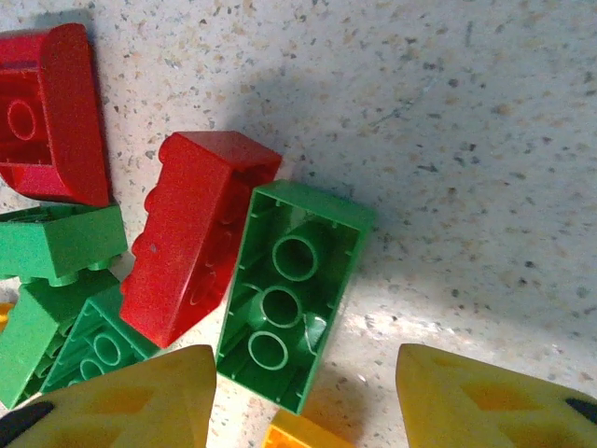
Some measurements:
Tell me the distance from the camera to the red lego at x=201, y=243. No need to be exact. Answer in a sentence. In this image, the depth of the red lego at x=201, y=243 is roughly 0.10 metres.
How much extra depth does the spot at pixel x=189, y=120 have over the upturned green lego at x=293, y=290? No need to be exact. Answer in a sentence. The range offset of the spot at pixel x=189, y=120 beyond the upturned green lego at x=293, y=290 is 0.02 metres.
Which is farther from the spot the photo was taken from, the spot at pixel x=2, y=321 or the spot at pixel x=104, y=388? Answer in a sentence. Seen from the camera, of the spot at pixel x=2, y=321 and the spot at pixel x=104, y=388 the further one is the spot at pixel x=2, y=321.
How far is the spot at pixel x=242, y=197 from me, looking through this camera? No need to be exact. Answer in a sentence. Relative to the camera, the spot at pixel x=242, y=197 sits at a depth of 0.10 metres.
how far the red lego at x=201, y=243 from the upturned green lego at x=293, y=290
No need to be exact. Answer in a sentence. distance from the red lego at x=201, y=243 to the upturned green lego at x=293, y=290 is roughly 0.03 metres
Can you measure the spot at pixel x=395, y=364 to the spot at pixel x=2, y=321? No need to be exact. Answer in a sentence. The spot at pixel x=395, y=364 and the spot at pixel x=2, y=321 are 0.18 metres apart.
